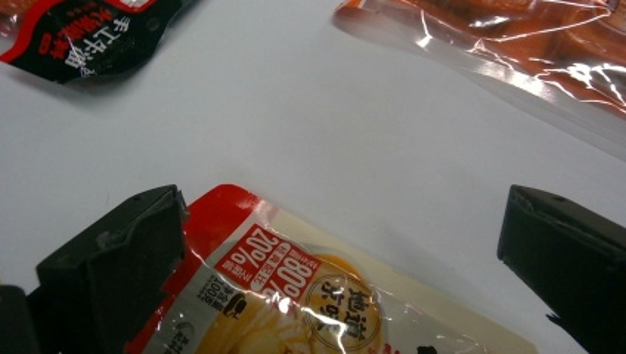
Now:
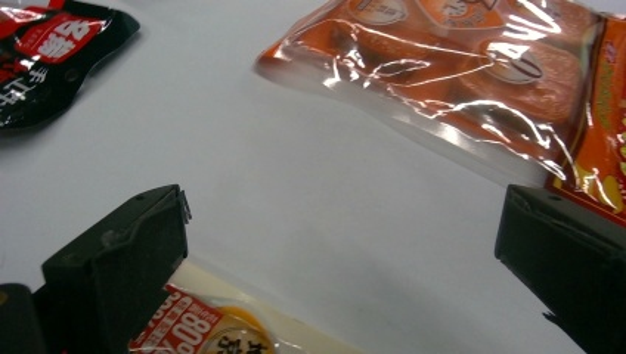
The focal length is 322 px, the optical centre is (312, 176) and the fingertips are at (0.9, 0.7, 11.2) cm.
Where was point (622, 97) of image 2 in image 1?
out of view
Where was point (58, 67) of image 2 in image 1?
[139, 16]
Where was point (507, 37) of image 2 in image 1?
out of view
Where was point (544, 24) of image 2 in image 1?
out of view
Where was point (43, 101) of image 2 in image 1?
[128, 50]
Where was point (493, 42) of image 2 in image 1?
out of view
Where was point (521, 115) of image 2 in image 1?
out of view
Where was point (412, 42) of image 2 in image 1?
out of view
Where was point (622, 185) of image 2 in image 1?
out of view
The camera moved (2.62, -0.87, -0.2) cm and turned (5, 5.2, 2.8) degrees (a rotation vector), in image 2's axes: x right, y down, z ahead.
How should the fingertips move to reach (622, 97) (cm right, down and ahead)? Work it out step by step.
In image 1: out of view, so can't triangulate
Depth ~ 17.7 cm
Right of the camera ~ 17.2 cm
Down from the camera ~ -4.4 cm
From the fingertips = (right, down, depth) - fingertips = (17.2, -4.4, 17.7) - (0.9, 0.7, 11.2) = (16.3, -5.1, 6.5) cm
Between the fingers? no
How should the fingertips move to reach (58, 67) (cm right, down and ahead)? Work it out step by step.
In image 1: (139, 16)
Lens distortion: small
With the camera's turn undone = (139, 16) rotated by (-5, -5.2, -2.8) degrees = (100, 51)
Parallax in x = 100 - 58 = 42 px
Pixels from centre = 100 - 312 = -212 px
Depth = (focal length * move right - pixels from centre * move ahead) / parallax = (322 * 2.62 - (-212) * (-0.2)) / 42 = (843.64 - 42.4) / 42 = 801.24 / 42 = 19.1 cm
Right of the camera ~ -15.2 cm
Down from the camera ~ -6.6 cm
From the fingertips = (right, down, depth) - fingertips = (-15.2, -6.6, 19.1) - (0.9, 0.7, 11.2) = (-16.1, -7.3, 7.9) cm
Between the fingers? no
